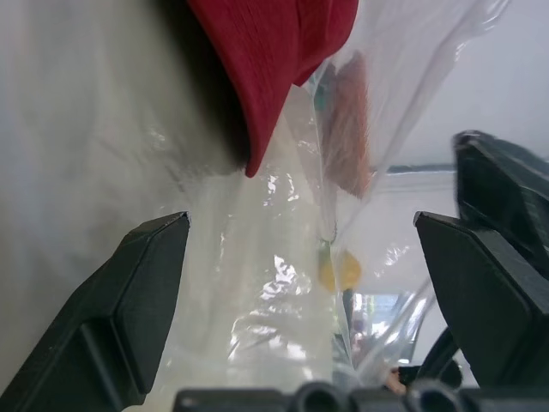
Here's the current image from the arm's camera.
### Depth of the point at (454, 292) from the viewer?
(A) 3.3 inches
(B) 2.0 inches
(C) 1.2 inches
(A)

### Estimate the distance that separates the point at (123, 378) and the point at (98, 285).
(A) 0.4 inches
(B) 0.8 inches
(B)

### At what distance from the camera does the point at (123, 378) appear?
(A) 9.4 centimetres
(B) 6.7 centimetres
(B)

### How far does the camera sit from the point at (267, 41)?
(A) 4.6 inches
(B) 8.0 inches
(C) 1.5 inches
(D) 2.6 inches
(A)

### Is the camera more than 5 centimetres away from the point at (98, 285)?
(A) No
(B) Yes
(B)

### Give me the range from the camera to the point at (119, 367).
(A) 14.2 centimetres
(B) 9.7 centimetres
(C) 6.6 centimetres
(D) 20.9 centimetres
(C)

